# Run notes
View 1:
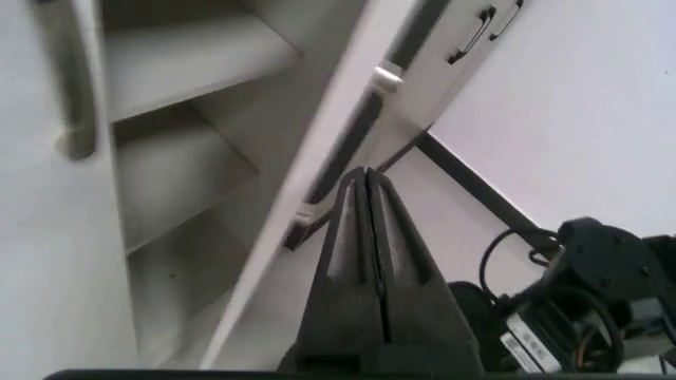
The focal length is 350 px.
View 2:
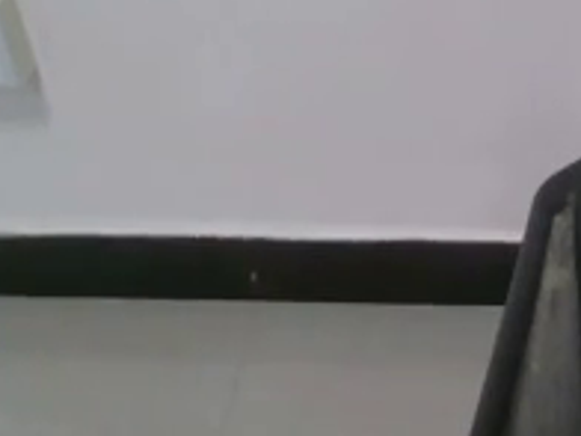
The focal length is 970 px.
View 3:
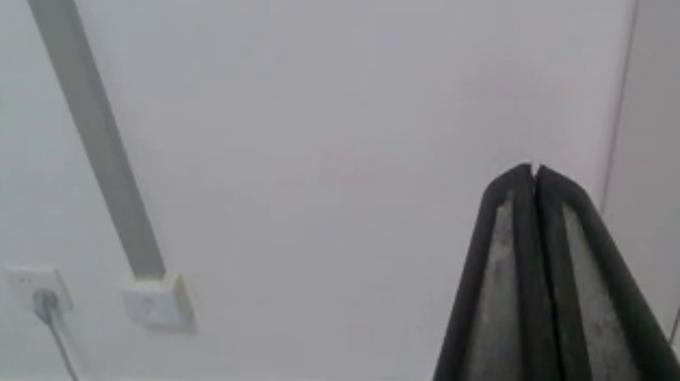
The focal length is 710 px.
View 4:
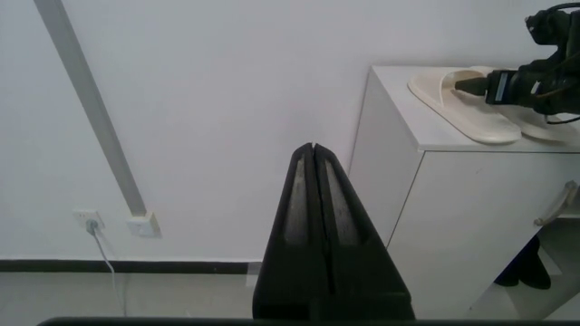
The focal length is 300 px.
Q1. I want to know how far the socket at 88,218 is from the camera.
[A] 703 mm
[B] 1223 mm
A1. A

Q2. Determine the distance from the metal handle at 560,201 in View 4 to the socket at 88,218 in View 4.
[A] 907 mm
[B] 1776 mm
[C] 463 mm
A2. A

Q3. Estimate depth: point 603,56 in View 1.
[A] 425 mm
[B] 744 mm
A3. B

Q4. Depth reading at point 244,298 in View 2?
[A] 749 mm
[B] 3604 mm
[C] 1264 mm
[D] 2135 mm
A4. A

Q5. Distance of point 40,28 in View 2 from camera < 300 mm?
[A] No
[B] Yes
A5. A

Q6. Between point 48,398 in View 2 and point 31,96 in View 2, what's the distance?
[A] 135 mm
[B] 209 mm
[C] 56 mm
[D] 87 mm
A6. B

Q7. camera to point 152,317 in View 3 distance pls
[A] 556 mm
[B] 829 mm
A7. B

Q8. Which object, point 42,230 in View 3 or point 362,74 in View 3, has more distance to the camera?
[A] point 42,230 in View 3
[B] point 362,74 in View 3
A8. A

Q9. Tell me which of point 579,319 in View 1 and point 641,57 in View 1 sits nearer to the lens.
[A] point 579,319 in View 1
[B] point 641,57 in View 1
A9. A

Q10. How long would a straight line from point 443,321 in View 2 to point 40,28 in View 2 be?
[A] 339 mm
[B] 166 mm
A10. A

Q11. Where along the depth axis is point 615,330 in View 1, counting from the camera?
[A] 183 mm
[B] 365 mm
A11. A

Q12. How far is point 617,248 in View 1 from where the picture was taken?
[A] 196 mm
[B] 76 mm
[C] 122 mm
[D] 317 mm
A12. A

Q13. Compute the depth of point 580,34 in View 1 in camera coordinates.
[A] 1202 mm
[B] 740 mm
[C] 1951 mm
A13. B

